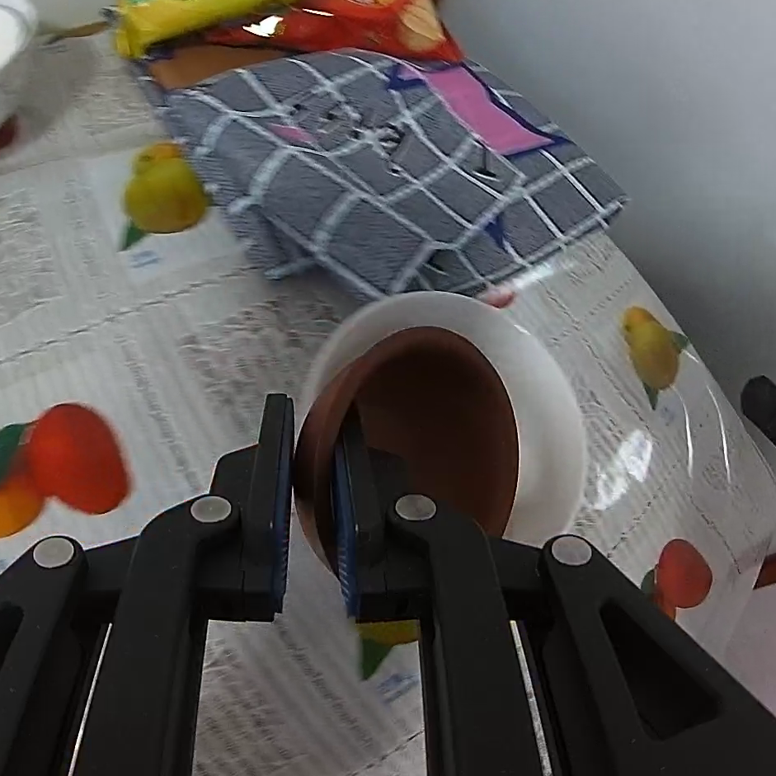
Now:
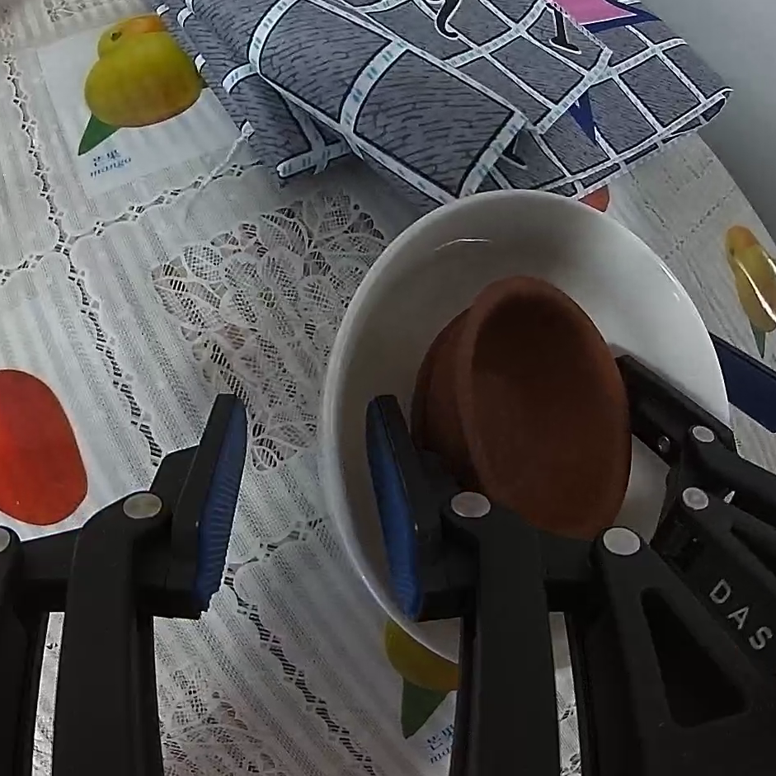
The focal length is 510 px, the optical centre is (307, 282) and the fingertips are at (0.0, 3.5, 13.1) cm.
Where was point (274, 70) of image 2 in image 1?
[267, 204]
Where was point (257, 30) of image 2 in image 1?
[256, 173]
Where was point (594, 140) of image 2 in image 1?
[503, 249]
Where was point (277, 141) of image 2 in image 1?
[268, 253]
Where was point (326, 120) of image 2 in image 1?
[302, 242]
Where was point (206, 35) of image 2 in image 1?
[219, 171]
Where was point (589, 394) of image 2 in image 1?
[493, 438]
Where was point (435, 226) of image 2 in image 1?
[373, 315]
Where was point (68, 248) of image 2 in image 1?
[116, 320]
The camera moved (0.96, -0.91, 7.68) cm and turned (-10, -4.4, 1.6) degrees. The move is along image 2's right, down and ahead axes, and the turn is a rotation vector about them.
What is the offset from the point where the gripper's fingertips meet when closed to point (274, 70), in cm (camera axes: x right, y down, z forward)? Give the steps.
In image 1: (267, 204)
Lens distortion: too large to triangulate
Estimated depth ≈ 15.5 cm
Right of the camera ≈ -1.1 cm
Down from the camera ≈ -6.9 cm
From the fingertips = (right, down, depth) − fingertips = (-1.1, -6.9, 15.5) − (0.0, 3.5, 13.1) = (-1.1, -10.4, 2.4) cm
Between the fingers? no
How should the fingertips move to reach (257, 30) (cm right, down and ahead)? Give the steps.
In image 1: (256, 173)
Lens distortion: too large to triangulate
Estimated depth ≈ 15.3 cm
Right of the camera ≈ -1.6 cm
Down from the camera ≈ -8.3 cm
From the fingertips = (right, down, depth) − fingertips = (-1.6, -8.3, 15.3) − (0.0, 3.5, 13.1) = (-1.6, -11.8, 2.2) cm
Between the fingers? no
